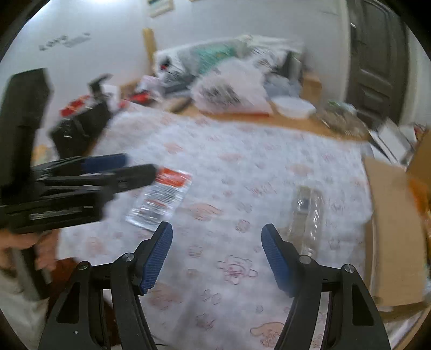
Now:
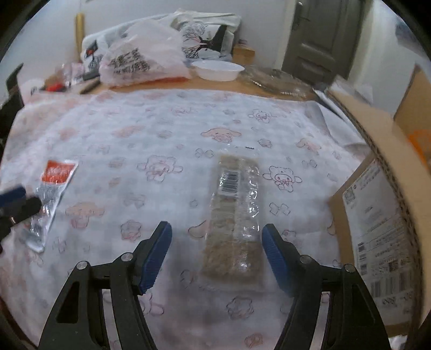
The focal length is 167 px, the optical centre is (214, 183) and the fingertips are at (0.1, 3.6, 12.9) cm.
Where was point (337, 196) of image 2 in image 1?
[370, 222]
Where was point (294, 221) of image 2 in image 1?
[339, 233]
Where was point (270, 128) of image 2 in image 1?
[333, 167]
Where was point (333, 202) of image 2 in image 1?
[367, 225]
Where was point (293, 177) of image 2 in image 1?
[343, 205]
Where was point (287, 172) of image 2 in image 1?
[340, 202]
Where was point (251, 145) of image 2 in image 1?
[319, 180]
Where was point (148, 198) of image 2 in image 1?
[254, 207]
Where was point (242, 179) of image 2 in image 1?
[311, 203]
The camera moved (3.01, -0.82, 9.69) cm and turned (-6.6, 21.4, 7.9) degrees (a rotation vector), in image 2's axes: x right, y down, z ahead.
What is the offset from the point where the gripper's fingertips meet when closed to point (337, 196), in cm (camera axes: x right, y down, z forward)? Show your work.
Match in image 1: (370, 222)
Lens distortion: too large to triangulate
Depth ~ 13.9 cm
Right of the camera ~ 12.8 cm
Down from the camera ~ 1.4 cm
From the fingertips = (right, down, depth) - fingertips = (12.8, 1.4, 13.9) - (0.1, 3.6, 12.9) = (12.7, -2.2, 1.0) cm
Between the fingers? no
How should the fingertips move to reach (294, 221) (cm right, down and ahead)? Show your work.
Match in image 1: (339, 233)
Lens distortion: too large to triangulate
Depth ~ 14.0 cm
Right of the camera ~ 7.5 cm
Down from the camera ~ 3.5 cm
From the fingertips = (right, down, depth) - fingertips = (7.5, 3.5, 14.0) - (0.1, 3.6, 12.9) = (7.4, -0.1, 1.1) cm
Between the fingers? no
